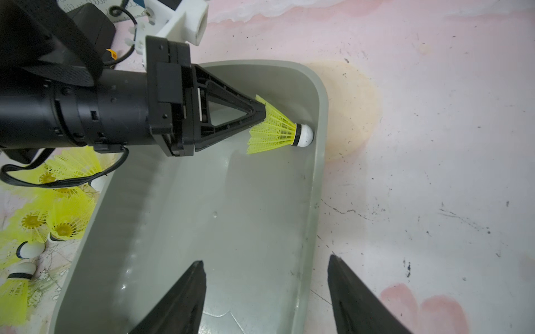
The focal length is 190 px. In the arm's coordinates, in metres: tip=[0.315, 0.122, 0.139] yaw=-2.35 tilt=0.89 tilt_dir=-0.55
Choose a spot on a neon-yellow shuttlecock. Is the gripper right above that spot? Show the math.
Neon-yellow shuttlecock: pixel (69, 216)
Going straight down, the gripper lands at: (295, 258)
Offset right in the image ≈ -0.337 m
Offset up in the image ≈ 0.048 m
Image right, in the arm's axes = (cos(yaw), sin(yaw)) = (cos(-2.35), sin(-2.35)) = (-0.703, -0.711)
Image up, in the arm's axes = (-sin(yaw), cos(yaw)) = (0.711, -0.703)
Move = offset right × image right + offset up × image up = -0.337 × (-0.703, -0.711) + 0.048 × (0.711, -0.703) = (0.271, 0.206) m
New position = tip + move = (0.315, 0.122) + (0.271, 0.206) = (0.586, 0.328) m
Length of the move = √(0.271² + 0.206²) = 0.340 m
Lined up (within 0.02 m)? 0.340 ≥ 0.02, so no
